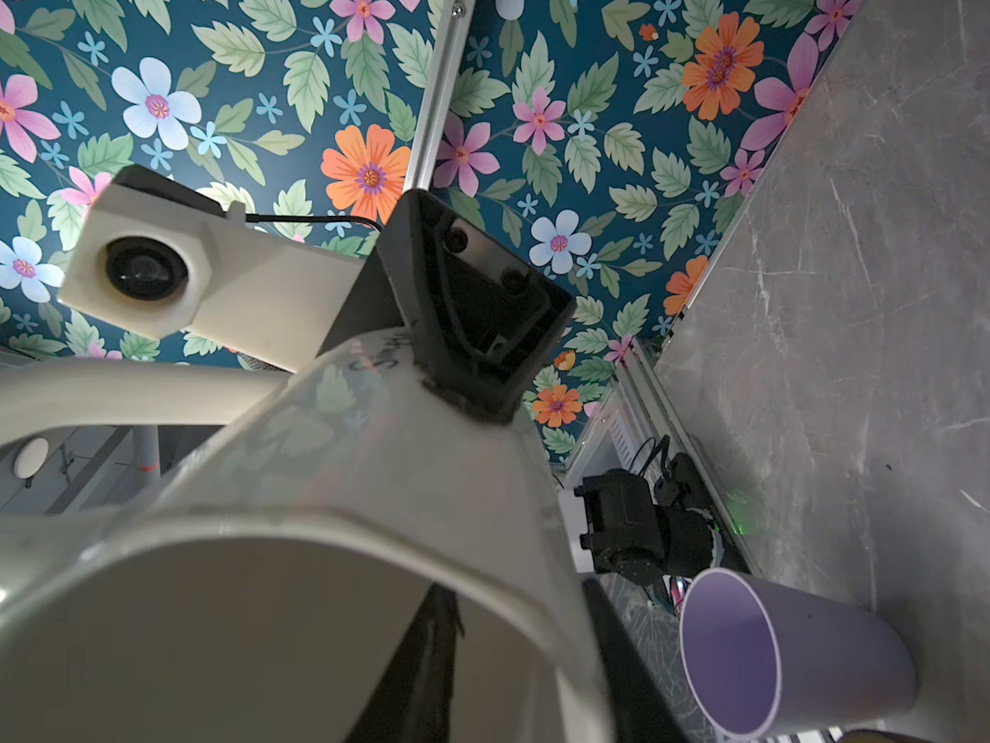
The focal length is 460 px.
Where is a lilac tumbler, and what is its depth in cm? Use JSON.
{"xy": [795, 662], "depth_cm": 25.9}
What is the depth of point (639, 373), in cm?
69.0
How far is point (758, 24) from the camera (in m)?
0.531
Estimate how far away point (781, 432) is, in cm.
43.9
